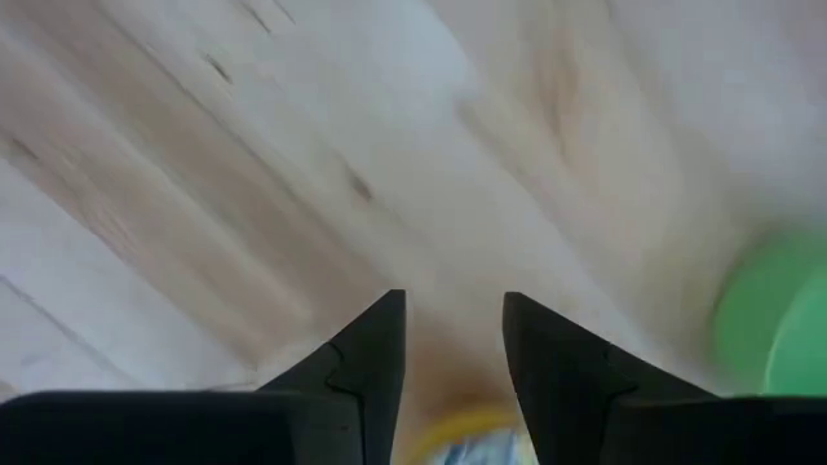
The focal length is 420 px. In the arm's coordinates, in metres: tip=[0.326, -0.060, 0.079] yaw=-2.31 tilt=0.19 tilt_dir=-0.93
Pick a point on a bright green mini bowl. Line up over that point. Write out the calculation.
Bright green mini bowl: at (770, 315)
Spot straight below the gripper: (437, 242)
Offset right in the picture ≈ 0.141 m
Offset up in the picture ≈ -0.027 m
Picture right, in the arm's axes = (cos(yaw), sin(yaw)) = (cos(-2.31), sin(-2.31)) = (-0.674, -0.739)
Picture up, in the arm's axes = (-sin(yaw), cos(yaw)) = (0.739, -0.674)
Move = offset right × picture right + offset up × picture up = 0.141 × (-0.674, -0.739) + (-0.027) × (0.739, -0.674) = (-0.115, -0.086) m
Target = tip + move = (0.326, -0.060) + (-0.115, -0.086) = (0.211, -0.146) m
Length of the move = √((-0.115)² + (-0.086)²) = 0.144 m
Lined up already (within 0.02 m)? 0.144 ≥ 0.02, so no
